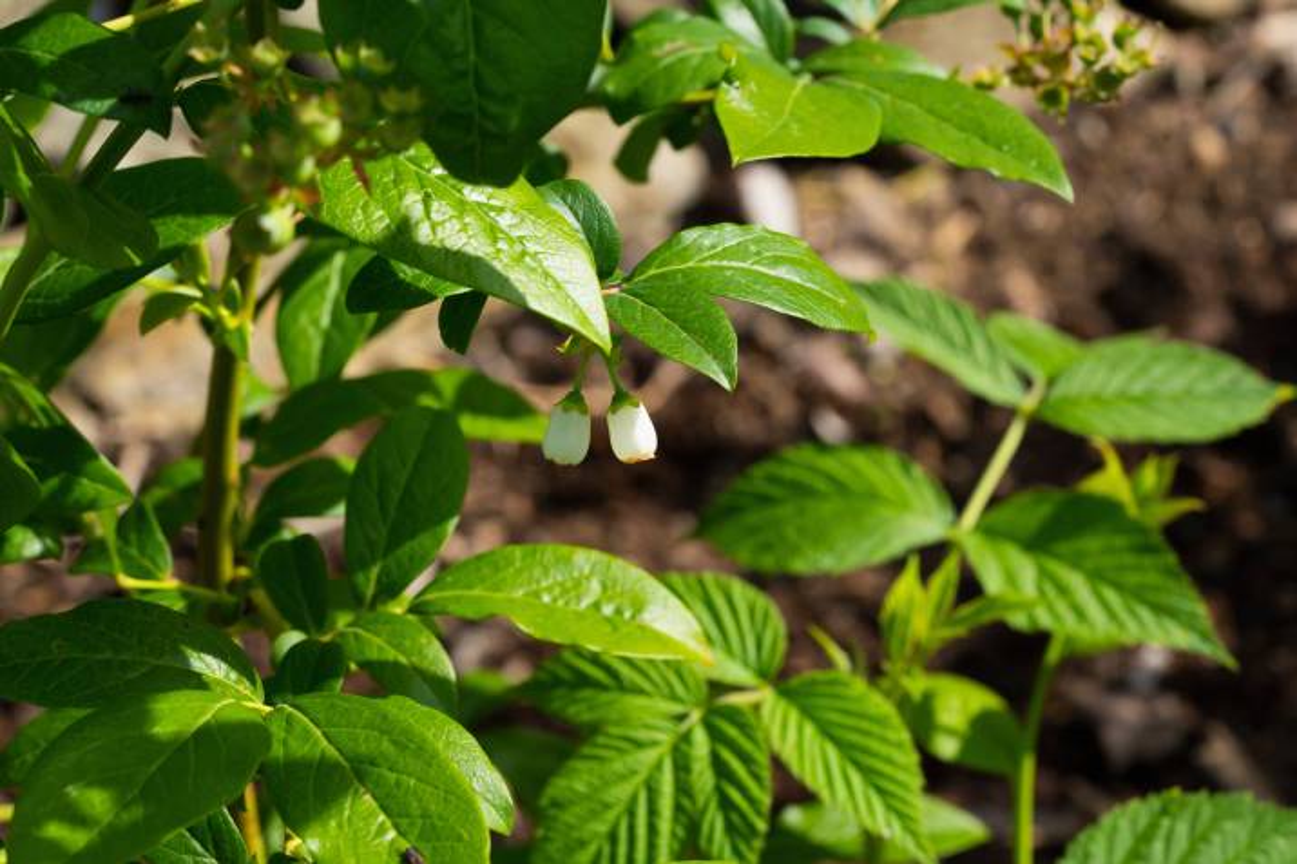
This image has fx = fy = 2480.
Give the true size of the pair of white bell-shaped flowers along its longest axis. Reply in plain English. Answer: About 18 millimeters.
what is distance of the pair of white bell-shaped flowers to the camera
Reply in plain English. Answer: I'd say 418 millimeters.
